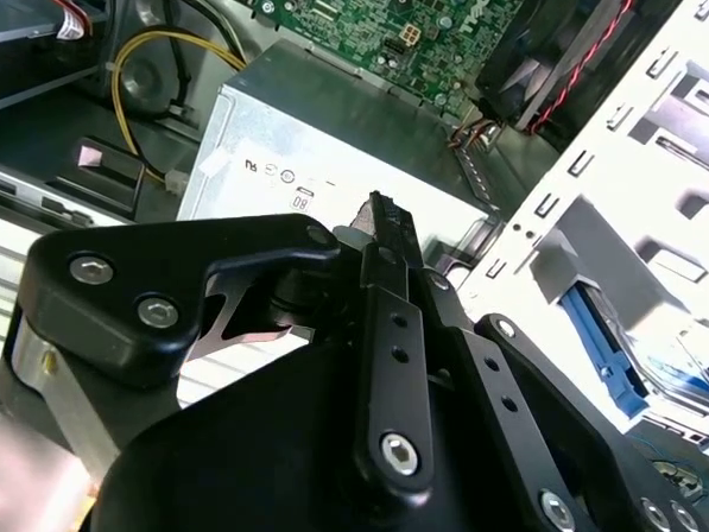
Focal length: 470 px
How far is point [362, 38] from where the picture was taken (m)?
Close to 0.309 meters.
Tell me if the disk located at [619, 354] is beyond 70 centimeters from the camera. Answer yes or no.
no
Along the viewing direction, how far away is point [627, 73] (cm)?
The depth is 17.2 centimeters.
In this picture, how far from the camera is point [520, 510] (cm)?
Estimated at 6.6 centimeters.
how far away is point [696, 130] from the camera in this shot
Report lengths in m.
Close to 0.342 meters.
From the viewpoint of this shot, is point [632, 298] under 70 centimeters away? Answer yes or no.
yes
